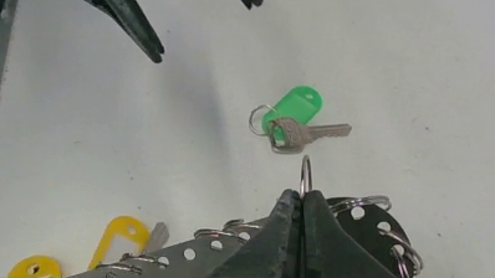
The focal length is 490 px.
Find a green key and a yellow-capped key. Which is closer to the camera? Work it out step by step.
Green key: pixel (301, 103), depth ≈ 30.4 cm
Yellow-capped key: pixel (36, 267), depth ≈ 21.6 cm
Depths: 21.6 < 30.4
Closer to the camera: yellow-capped key
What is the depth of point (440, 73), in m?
0.35
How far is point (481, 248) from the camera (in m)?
0.26
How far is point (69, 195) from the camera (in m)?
0.24
